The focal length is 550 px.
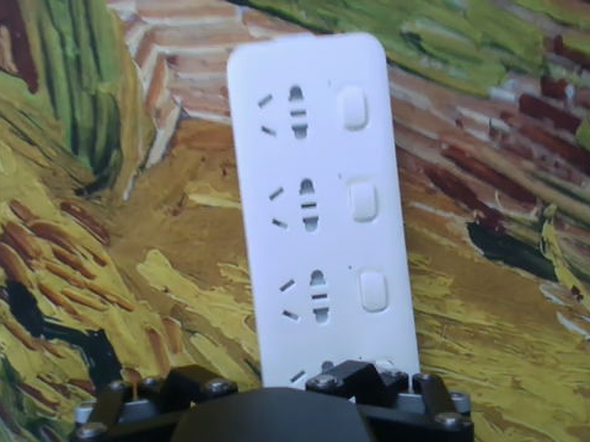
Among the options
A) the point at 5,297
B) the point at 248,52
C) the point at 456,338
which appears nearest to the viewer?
the point at 248,52

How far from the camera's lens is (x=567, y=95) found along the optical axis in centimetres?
28.9

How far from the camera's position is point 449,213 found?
0.284 metres

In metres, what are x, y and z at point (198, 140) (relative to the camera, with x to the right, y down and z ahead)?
(-0.047, -0.039, 0.270)

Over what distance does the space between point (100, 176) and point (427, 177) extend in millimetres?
161

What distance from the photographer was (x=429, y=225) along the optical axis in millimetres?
283

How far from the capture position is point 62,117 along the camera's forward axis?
263 mm

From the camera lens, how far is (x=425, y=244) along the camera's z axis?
28.3 cm

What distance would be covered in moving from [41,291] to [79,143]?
0.073 m

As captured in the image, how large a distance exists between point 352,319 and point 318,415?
0.137 meters

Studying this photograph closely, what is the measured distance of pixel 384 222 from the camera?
0.252 metres

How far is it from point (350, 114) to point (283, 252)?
6.8cm

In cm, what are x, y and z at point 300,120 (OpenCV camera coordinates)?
(0.2, -4.5, 24.6)

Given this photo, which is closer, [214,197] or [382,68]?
[382,68]

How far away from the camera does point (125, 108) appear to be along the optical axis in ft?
0.871

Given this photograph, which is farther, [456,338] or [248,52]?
[456,338]

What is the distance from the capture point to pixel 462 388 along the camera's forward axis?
0.288m

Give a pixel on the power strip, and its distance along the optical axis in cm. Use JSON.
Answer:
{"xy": [314, 184], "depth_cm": 24.7}
